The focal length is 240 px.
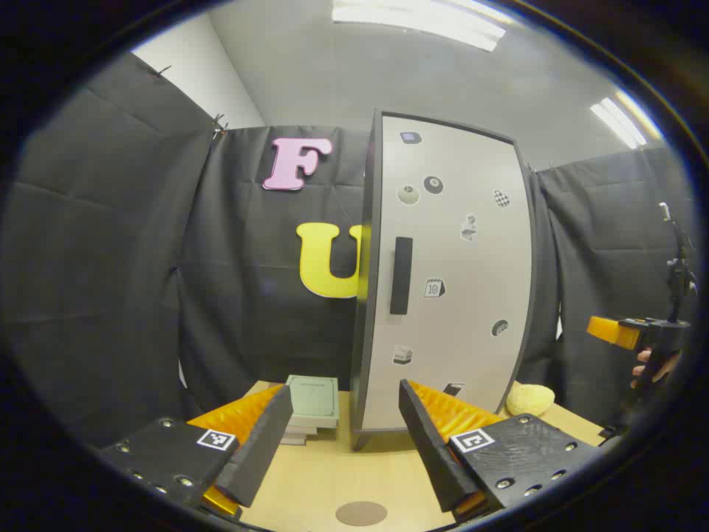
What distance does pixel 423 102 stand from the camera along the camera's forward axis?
71.85 inches

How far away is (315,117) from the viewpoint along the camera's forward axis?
2052mm

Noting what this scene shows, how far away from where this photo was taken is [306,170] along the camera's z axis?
0.93 meters

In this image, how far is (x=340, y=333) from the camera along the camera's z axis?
0.87 meters

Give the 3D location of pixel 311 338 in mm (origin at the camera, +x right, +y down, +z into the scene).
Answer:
(-166, 316, 862)

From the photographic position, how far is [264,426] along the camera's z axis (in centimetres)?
8.2

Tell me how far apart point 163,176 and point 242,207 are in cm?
38.7

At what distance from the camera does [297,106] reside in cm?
194.2

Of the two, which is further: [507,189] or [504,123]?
[504,123]

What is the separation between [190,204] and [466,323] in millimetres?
1091

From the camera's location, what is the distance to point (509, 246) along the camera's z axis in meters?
0.42

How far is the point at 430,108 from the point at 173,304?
282.1cm

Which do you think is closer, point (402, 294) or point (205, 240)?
point (402, 294)

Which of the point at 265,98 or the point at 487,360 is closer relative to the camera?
the point at 487,360

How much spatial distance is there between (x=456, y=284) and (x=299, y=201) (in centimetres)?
73.2

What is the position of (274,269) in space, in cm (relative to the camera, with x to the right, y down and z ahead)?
(-30.7, 1.4, 86.7)

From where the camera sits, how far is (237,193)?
34.62 inches

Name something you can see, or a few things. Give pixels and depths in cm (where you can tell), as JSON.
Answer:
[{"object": "round brown coaster", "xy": [361, 513]}, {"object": "tall cabinet", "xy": [451, 273], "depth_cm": 41.9}, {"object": "dark handle", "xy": [400, 275], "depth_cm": 39.4}]
